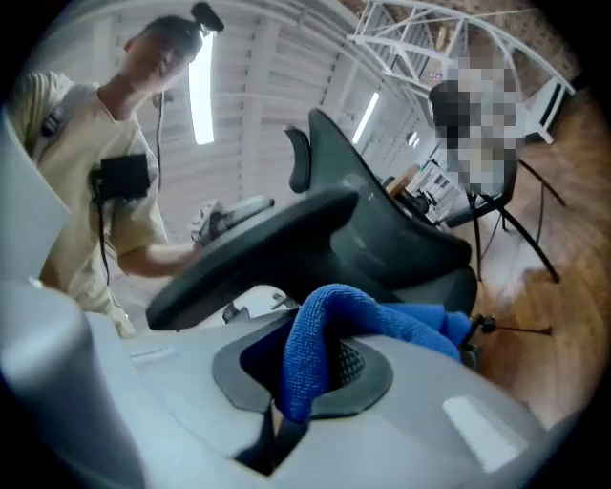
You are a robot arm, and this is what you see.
At which pixel can you see the cloth, and how far away, in feet?
Answer:
[363, 325], 0.3 ft
How far away from the viewer does point [283, 190] sit?
Answer:
Around 11.6 ft
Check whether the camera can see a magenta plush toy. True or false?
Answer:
False
